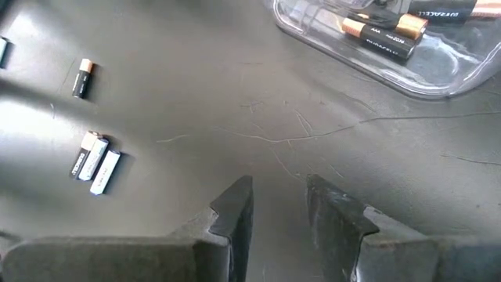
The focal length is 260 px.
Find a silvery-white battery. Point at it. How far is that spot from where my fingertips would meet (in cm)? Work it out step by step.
Where the fingertips would meet: at (275, 186), depth ≈ 10.9 cm
Silvery-white battery: at (112, 157), depth ≈ 23.1 cm
Ahead = object depth - fingertip depth = 23.1 - 10.9 = 12.2 cm
Right of the fingertips ≈ -13.7 cm
Down from the fingertips ≈ -0.5 cm
Straight-line distance = √(ahead² + right² + down²) = √(12.2² + (-13.7)² + (-0.5)²) = 18.4 cm
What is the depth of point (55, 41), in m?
0.34
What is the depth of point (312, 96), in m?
0.17
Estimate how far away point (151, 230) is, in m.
0.20
